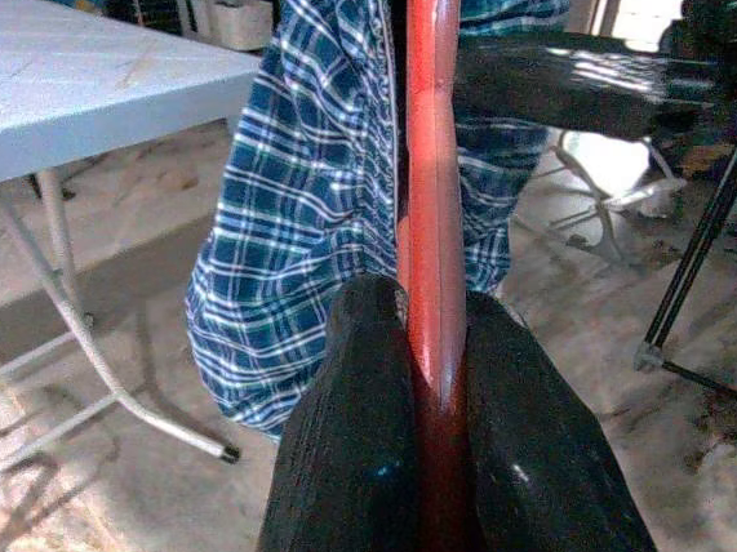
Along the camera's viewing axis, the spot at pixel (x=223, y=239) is 249 mm out.
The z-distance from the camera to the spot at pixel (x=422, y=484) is 65 mm.
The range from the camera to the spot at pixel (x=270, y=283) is 251 mm.
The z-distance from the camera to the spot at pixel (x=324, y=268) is 241 mm.
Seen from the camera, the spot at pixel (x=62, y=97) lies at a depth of 487 mm.
